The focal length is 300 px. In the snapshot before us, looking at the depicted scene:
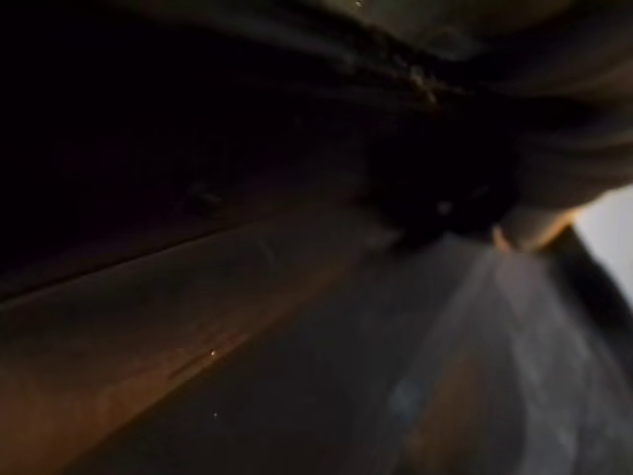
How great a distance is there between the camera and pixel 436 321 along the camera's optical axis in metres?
0.087

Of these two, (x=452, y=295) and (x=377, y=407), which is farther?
(x=452, y=295)

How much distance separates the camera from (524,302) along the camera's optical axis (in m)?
0.118

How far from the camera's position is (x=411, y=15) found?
56 mm

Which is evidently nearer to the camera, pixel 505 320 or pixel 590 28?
pixel 590 28

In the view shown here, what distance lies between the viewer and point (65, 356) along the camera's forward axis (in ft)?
0.268

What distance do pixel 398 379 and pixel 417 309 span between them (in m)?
0.021

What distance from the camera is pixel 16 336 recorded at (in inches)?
2.91

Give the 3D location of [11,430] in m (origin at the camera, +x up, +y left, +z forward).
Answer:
(-0.041, 0.071, 0.065)

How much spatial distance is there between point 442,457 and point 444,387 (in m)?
0.017

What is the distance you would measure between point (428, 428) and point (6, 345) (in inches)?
3.92

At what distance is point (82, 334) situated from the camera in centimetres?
8.7

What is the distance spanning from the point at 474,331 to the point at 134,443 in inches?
4.07

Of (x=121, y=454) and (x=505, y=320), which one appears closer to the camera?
(x=121, y=454)

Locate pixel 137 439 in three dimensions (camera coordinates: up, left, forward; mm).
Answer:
(-48, 47, 75)

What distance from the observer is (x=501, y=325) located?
0.345 feet

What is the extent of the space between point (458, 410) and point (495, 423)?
22 mm

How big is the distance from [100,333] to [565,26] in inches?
5.68

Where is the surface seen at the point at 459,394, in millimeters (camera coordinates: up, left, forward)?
(-40, -36, 81)

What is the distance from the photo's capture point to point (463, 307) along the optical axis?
0.098 m

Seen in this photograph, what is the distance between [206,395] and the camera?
49 mm
